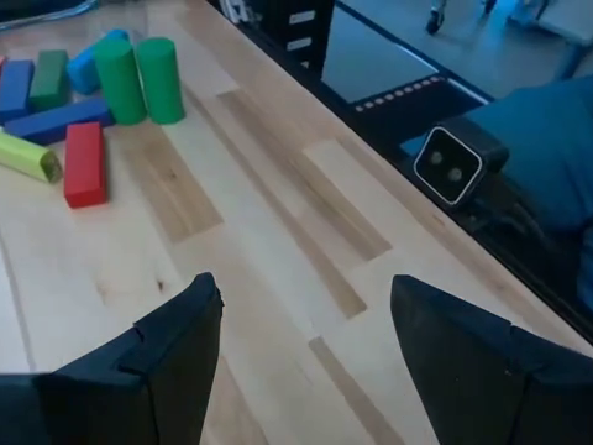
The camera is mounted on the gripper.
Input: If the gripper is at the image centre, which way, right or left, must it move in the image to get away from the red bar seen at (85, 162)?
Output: right
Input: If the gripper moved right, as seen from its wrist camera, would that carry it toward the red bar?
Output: no
